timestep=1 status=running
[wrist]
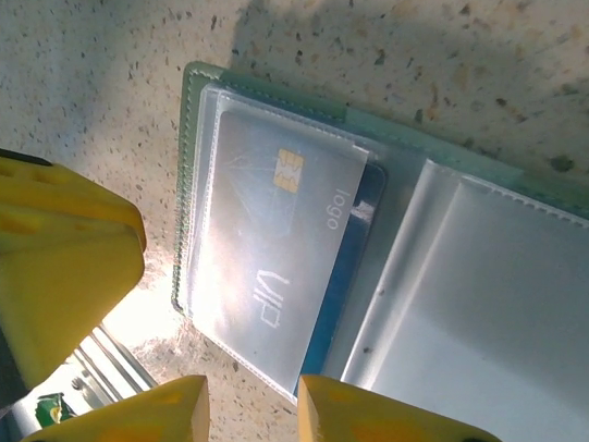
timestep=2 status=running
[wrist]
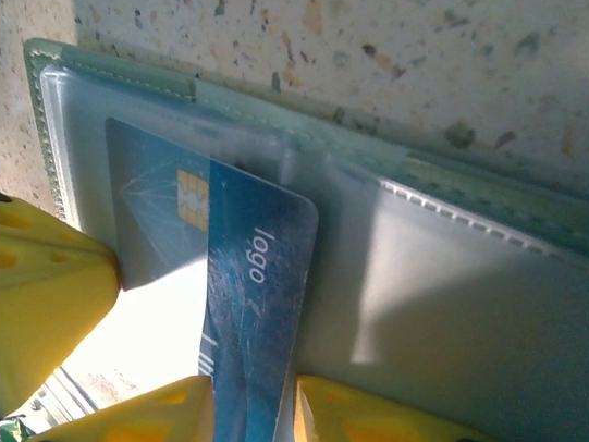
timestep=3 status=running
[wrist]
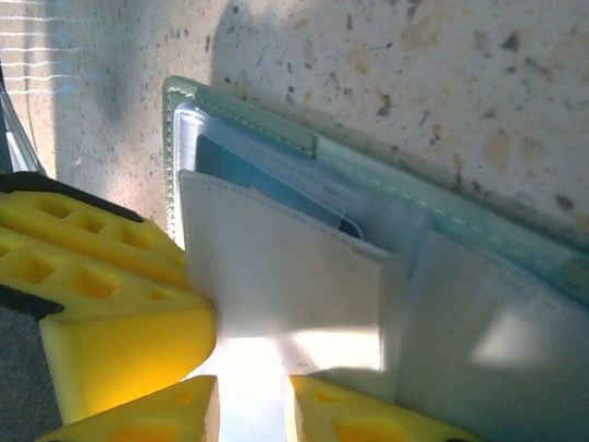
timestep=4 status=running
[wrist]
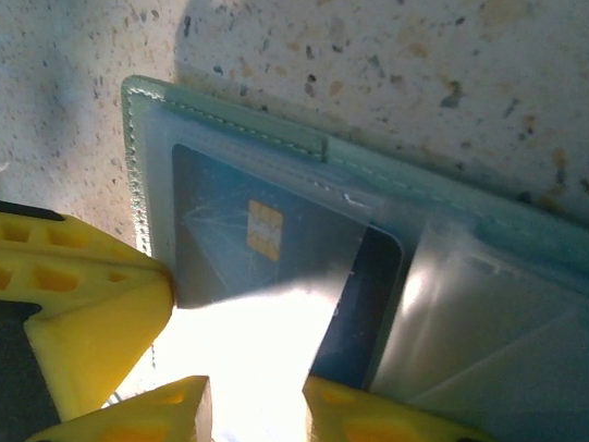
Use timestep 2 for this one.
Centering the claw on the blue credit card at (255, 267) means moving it 0.000m right and 0.033m up.
